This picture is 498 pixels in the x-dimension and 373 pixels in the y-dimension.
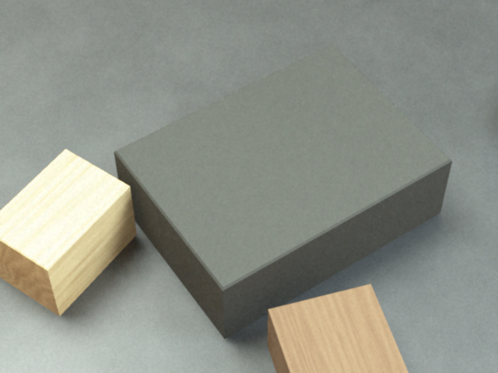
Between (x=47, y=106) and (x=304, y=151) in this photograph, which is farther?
(x=47, y=106)

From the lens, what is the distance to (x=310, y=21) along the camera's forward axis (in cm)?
53.1

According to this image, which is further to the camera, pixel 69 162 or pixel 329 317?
pixel 69 162

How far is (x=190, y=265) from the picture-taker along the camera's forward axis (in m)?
0.414

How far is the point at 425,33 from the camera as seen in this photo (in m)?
0.526

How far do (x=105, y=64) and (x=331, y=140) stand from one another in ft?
0.437

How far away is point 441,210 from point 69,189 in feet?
0.513

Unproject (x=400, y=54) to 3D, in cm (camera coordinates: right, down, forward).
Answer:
(7.2, -6.3, 51.7)

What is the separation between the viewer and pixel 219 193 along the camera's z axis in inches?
16.50

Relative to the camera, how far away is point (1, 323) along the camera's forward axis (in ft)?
1.396

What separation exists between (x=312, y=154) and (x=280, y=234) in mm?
41

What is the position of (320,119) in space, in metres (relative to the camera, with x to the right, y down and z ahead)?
(0.029, -0.028, 0.443)

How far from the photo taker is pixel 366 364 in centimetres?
38.4

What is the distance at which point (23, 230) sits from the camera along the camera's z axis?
41.2cm

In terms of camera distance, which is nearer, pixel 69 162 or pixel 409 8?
pixel 69 162

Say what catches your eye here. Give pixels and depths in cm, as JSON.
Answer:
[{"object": "box", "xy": [281, 186], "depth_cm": 42.2}]

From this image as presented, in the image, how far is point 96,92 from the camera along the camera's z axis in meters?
0.502

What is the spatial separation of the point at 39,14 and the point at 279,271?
0.680 feet
